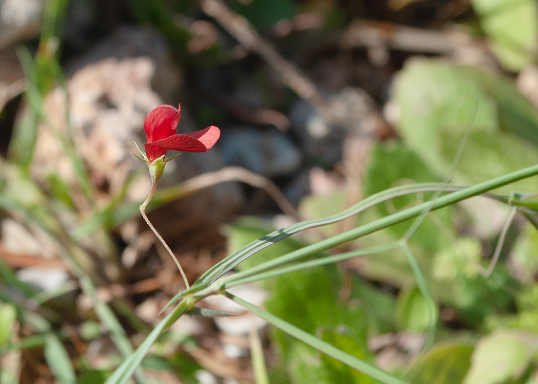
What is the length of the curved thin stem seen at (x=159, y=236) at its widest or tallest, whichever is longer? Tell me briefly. My estimate is 0.018 meters.
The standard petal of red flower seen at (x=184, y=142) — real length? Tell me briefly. Estimated 0.012 meters.
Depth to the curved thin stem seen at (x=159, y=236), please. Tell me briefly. It's roughly 0.103 meters from the lens.
